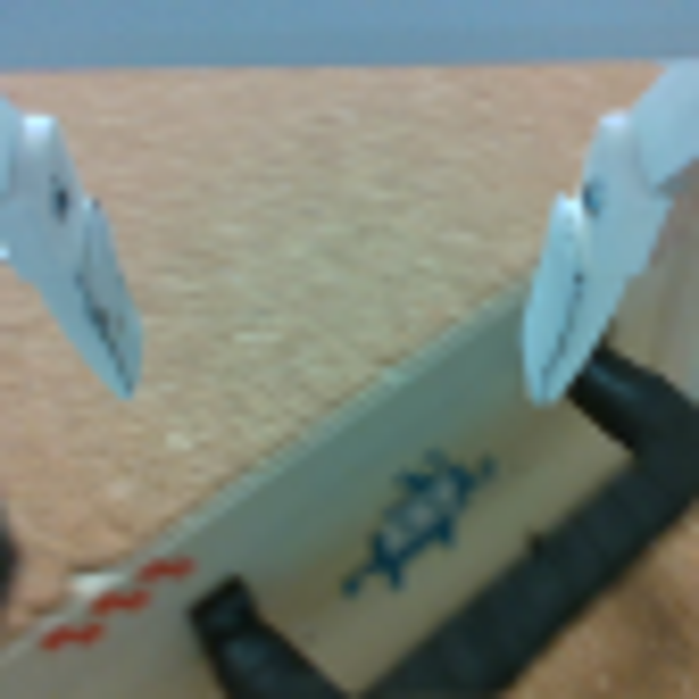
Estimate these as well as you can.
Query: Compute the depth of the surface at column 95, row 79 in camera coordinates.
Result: 443 mm
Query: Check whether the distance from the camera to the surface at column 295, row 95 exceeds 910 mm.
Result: no
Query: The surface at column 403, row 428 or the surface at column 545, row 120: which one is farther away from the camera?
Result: the surface at column 545, row 120
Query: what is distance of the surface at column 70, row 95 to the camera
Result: 435 mm
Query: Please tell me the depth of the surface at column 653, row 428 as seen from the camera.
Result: 356 mm
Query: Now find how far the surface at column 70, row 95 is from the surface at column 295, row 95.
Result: 112 mm
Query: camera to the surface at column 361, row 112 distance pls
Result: 408 mm
